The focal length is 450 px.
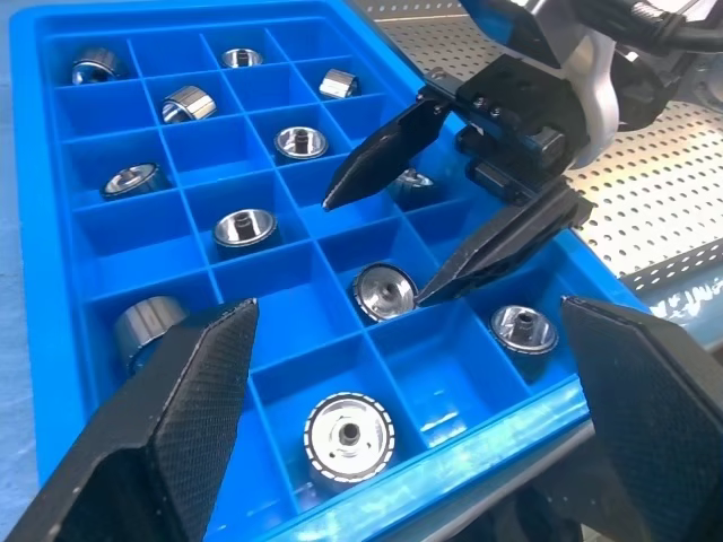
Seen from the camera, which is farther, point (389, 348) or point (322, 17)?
point (322, 17)

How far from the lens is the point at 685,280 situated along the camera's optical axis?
1.042 feet

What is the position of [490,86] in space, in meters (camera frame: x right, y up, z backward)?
(0.056, 0.081, -0.191)

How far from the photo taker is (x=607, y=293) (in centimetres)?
20.6

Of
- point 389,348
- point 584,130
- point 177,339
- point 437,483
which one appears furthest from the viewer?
point 389,348

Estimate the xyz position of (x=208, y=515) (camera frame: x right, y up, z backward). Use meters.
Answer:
(-0.025, -0.040, -0.072)

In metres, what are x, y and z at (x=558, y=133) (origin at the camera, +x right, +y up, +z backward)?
(0.081, 0.057, -0.179)

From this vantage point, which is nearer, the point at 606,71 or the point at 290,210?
the point at 606,71

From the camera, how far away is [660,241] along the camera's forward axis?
347 mm

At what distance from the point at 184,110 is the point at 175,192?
8.2cm

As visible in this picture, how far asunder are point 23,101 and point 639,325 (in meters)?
0.300

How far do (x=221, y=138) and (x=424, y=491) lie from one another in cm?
23.8

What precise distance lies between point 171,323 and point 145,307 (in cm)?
1.4

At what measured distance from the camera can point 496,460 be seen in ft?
0.536

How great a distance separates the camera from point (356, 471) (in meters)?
0.170

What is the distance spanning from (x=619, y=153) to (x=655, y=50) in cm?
32.8

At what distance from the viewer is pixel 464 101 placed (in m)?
0.196

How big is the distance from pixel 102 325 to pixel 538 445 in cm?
18.7

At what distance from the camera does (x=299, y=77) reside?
0.323 meters

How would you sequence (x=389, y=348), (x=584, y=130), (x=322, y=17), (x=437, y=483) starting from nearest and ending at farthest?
(x=437, y=483) → (x=584, y=130) → (x=389, y=348) → (x=322, y=17)

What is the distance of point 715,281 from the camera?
323mm

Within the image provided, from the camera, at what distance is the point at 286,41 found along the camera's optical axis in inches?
14.39

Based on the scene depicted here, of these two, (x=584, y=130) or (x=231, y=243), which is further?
(x=231, y=243)
